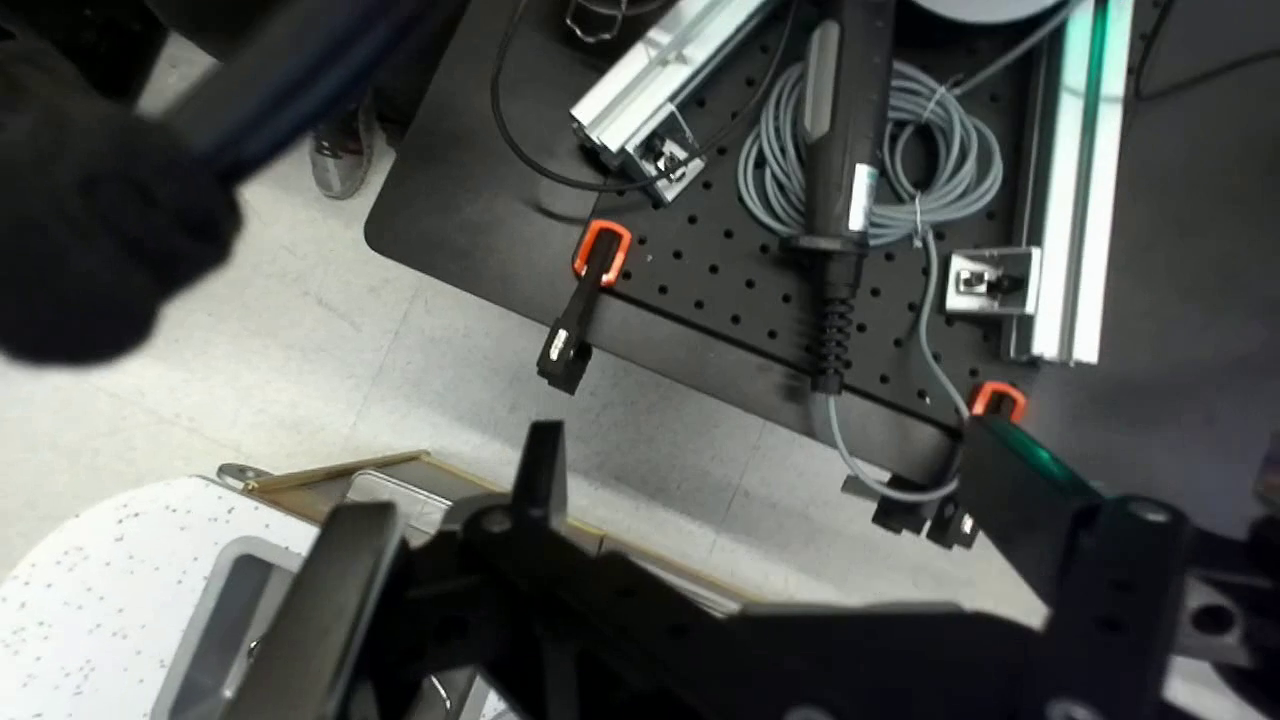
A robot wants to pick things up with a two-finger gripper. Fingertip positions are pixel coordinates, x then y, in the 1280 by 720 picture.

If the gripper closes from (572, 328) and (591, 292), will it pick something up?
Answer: No

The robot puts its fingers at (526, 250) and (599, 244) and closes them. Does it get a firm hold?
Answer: No

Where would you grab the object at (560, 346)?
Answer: [[559, 296], [607, 315]]

